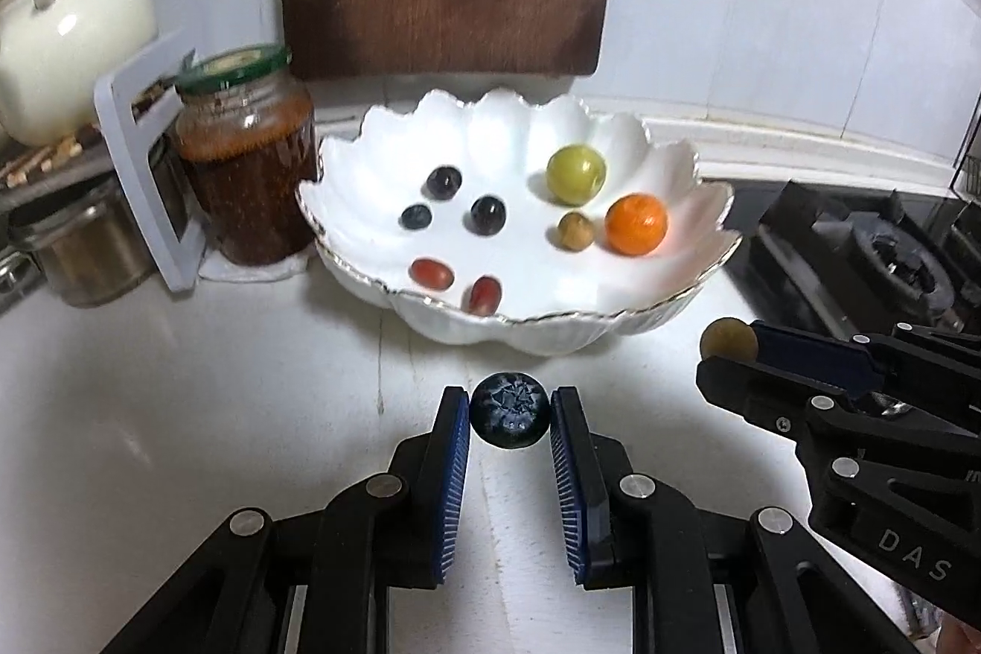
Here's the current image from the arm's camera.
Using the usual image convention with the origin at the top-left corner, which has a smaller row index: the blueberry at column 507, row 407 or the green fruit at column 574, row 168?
the green fruit
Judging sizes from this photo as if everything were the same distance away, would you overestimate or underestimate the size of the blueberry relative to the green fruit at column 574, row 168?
overestimate
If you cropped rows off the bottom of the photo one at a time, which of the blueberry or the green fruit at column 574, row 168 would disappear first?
the blueberry
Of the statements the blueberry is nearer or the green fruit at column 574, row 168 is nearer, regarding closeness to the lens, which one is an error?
the green fruit is nearer
